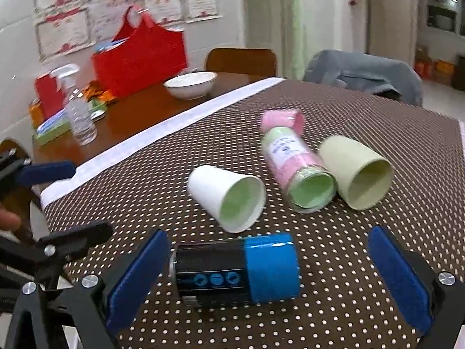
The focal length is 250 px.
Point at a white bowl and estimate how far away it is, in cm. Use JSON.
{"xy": [187, 87], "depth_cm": 68.6}
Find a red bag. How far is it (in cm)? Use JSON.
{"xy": [153, 54], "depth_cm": 89.5}
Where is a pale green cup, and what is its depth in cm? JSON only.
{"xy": [356, 165], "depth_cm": 28.9}
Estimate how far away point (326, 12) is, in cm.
201.6
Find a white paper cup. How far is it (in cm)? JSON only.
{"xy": [234, 198], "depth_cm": 30.4}
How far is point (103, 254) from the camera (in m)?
0.253
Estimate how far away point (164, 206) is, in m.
0.337
